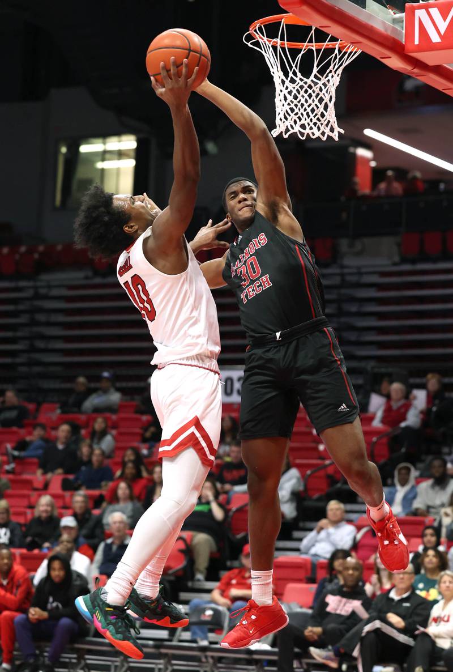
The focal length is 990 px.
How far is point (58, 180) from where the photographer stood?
77.5ft

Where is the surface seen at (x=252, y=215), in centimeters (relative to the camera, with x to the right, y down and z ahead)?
(12, -57, 470)

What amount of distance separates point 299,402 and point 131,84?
1701cm

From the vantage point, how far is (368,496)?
178 inches

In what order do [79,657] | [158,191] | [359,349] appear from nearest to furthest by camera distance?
[79,657] < [359,349] < [158,191]

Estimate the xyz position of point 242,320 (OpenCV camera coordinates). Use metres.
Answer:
(0.08, -0.07, 4.78)

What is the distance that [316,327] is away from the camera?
4566 millimetres

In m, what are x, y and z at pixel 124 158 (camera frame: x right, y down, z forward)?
(-2.36, -4.09, 22.89)

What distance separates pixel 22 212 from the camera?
23.8 metres

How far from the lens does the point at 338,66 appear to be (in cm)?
535

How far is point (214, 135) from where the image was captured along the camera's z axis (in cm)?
2119

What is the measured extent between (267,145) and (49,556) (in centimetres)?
678

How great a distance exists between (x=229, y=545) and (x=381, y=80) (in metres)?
12.2

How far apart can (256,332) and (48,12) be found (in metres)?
17.5

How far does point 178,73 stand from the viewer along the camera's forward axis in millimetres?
4090

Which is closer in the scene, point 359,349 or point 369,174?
point 359,349

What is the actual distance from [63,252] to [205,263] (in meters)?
16.9

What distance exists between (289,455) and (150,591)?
8513 mm

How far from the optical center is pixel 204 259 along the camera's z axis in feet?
62.7

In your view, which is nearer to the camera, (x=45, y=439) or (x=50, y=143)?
(x=45, y=439)

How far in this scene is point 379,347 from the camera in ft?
60.1

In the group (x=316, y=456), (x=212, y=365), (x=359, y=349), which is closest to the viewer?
(x=212, y=365)

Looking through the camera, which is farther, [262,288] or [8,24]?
[8,24]
